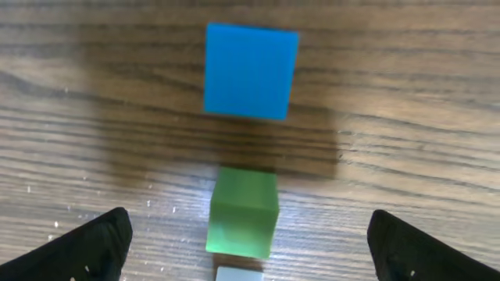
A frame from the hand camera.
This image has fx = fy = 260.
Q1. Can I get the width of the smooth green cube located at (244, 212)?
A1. 2.6 centimetres

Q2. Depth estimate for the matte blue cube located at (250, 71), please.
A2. 7.7 centimetres

